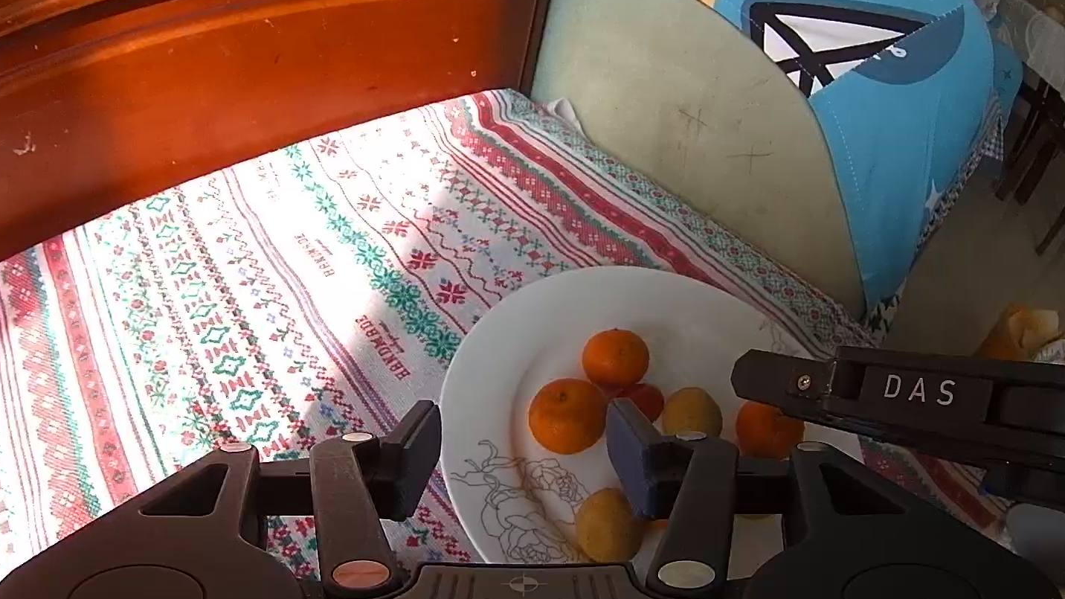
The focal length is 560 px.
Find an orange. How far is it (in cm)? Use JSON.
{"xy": [568, 414], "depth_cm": 21.2}
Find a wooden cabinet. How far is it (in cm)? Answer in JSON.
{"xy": [242, 47], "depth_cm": 26.4}
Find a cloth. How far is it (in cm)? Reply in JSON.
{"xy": [190, 300], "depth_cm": 23.7}
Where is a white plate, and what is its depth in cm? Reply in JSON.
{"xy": [494, 353], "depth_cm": 24.7}
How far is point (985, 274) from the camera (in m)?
1.120
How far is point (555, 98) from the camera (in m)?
0.450
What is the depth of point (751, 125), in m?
0.327
